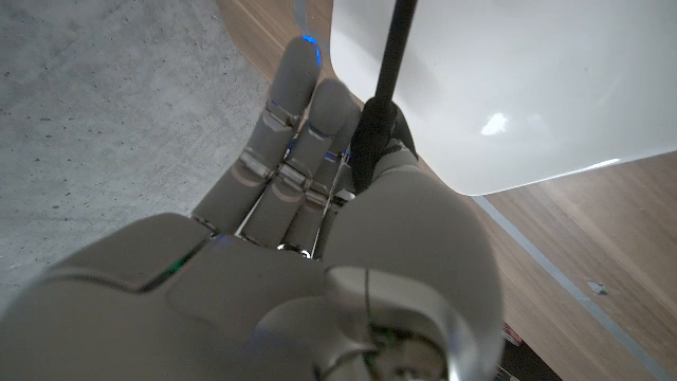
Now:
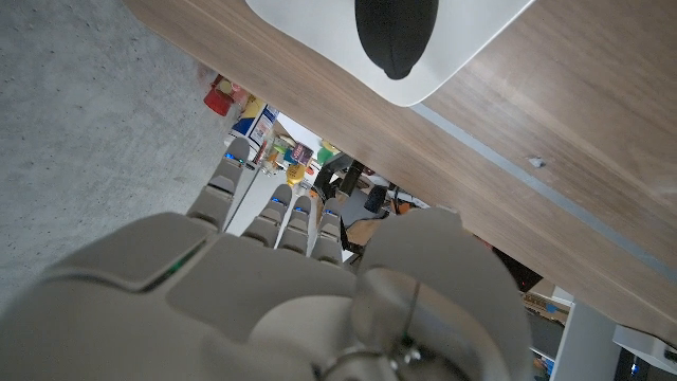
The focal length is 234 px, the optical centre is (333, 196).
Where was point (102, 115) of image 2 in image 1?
[183, 114]
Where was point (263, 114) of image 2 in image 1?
hidden
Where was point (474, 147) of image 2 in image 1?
[525, 247]
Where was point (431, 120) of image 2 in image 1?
[484, 207]
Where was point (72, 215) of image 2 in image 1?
[136, 189]
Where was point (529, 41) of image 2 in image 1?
[611, 183]
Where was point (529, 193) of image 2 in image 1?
[580, 310]
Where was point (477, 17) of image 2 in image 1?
[559, 152]
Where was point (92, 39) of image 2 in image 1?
[195, 55]
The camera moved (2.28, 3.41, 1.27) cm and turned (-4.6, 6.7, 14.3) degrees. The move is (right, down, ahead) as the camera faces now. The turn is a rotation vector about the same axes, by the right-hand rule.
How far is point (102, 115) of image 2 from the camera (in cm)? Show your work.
In image 1: (183, 114)
Lens distortion: small, but non-square pixels can throw off triangulation
Estimated depth ≈ 49.9 cm
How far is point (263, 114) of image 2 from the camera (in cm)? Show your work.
In image 1: hidden, so can't triangulate
Estimated depth ≈ 78.0 cm
